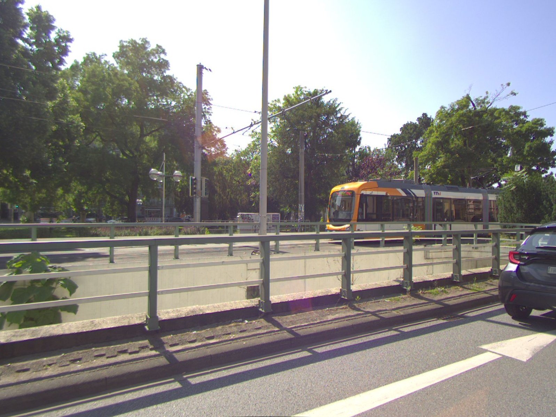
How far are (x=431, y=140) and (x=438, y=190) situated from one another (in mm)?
24034

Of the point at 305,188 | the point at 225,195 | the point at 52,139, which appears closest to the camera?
the point at 52,139

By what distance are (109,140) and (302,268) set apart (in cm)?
2670

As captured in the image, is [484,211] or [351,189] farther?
[484,211]

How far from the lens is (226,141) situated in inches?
1378

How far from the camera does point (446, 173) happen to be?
143 ft

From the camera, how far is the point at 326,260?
1090cm

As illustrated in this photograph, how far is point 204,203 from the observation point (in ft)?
114

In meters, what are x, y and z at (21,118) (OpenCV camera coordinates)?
(-12.78, -4.32, 16.75)

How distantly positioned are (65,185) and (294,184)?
91.6 feet

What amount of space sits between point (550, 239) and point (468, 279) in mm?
2622

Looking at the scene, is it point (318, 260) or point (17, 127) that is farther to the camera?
point (17, 127)

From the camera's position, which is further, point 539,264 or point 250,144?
point 250,144

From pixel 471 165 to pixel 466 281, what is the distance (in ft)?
124

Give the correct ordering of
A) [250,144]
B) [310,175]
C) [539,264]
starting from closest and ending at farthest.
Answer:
1. [539,264]
2. [310,175]
3. [250,144]

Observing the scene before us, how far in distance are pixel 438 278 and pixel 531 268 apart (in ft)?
8.12

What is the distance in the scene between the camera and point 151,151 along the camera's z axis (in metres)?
36.2

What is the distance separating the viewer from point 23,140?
16.7 metres

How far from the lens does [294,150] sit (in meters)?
28.5

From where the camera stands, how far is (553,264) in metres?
4.35

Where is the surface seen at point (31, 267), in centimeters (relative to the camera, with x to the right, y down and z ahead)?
(-476, 108, 647)

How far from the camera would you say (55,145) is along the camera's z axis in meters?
20.6

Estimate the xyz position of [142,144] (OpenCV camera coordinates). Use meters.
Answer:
(-17.52, -7.94, 43.93)
